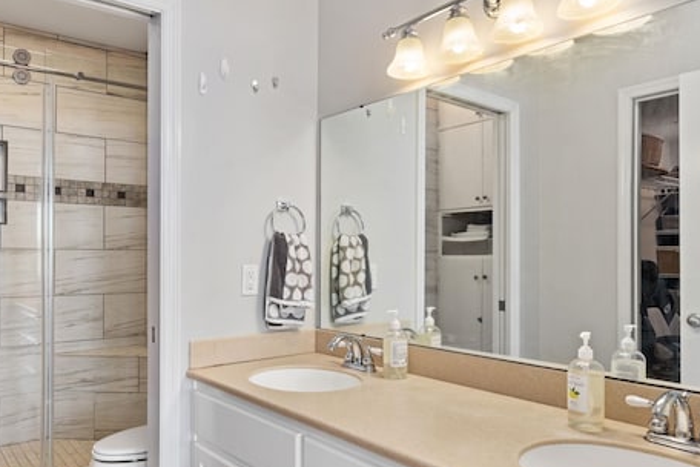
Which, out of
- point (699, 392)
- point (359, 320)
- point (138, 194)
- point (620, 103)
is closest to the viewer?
point (699, 392)

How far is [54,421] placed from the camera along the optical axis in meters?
3.07

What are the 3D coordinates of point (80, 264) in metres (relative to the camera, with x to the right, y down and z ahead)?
(-1.64, 0.20, 3.23)

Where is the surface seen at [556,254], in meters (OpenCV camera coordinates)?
(0.59, 0.06, 1.52)

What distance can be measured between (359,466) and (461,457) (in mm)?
255

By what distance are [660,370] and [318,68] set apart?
1735mm

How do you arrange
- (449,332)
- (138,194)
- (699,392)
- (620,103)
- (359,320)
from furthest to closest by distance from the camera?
1. (138,194)
2. (359,320)
3. (449,332)
4. (620,103)
5. (699,392)

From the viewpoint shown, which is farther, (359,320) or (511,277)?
(359,320)

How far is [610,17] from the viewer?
1.42 meters

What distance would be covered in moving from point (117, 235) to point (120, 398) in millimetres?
1014

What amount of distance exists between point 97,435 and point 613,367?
3.00 metres

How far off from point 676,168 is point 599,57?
0.37m

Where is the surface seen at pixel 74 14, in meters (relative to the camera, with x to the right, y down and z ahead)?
(-1.43, -1.13, 2.80)

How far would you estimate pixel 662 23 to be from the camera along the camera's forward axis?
1312 millimetres

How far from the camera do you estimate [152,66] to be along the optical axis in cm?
193

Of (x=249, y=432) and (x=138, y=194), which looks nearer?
(x=249, y=432)

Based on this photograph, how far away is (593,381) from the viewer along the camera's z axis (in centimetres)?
121

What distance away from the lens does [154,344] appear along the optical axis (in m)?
1.90

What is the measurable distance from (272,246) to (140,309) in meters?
1.73

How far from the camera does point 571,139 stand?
149cm

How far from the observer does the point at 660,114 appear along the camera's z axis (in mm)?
1308

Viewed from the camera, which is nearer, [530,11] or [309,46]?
[530,11]

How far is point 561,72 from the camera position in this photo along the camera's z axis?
1.52m
